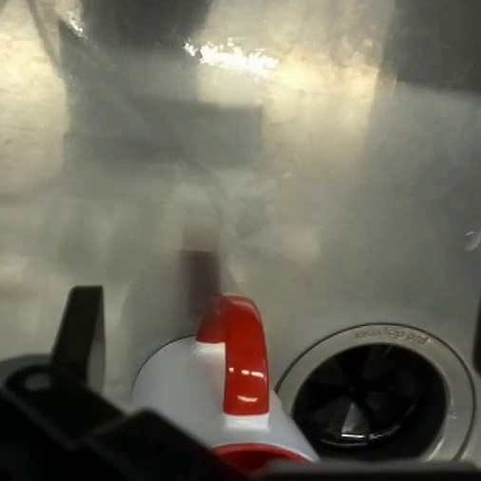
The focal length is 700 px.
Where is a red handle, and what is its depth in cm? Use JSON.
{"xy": [233, 328], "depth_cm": 29.7}
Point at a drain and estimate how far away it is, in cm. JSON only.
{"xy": [376, 388], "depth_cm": 40.5}
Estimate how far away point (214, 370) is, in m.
0.323
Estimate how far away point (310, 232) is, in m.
0.354
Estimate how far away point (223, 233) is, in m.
0.352
